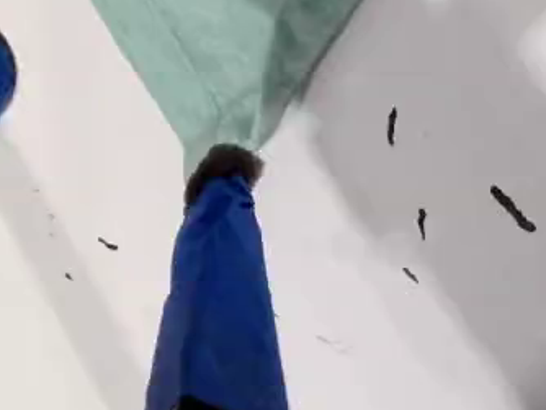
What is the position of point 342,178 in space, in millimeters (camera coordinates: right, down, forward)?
(20, -8, 237)

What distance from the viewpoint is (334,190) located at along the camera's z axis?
0.239m

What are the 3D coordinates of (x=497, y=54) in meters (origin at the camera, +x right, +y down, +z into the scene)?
(0.053, -0.036, 0.198)

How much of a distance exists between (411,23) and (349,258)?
7.0 cm

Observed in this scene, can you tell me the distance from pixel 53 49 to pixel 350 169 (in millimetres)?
139

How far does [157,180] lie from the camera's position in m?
0.289

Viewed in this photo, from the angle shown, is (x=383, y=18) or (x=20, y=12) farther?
(x=20, y=12)

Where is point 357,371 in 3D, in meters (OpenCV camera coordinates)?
(0.026, 0.052, 0.250)

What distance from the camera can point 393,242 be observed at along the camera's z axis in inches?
9.11

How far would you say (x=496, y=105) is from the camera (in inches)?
7.96

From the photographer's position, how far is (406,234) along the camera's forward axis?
22.8 centimetres

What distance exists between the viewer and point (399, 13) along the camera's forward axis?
214 millimetres

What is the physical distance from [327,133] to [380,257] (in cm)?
3.9

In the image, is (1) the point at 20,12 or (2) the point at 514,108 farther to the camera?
(1) the point at 20,12

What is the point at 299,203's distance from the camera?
0.812ft

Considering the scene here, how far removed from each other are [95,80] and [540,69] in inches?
6.46

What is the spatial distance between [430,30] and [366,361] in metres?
0.100

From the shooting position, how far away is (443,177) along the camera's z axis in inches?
8.54

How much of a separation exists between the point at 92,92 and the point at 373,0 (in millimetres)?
125

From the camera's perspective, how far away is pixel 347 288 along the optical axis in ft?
0.802

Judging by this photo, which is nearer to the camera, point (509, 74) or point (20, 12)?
point (509, 74)
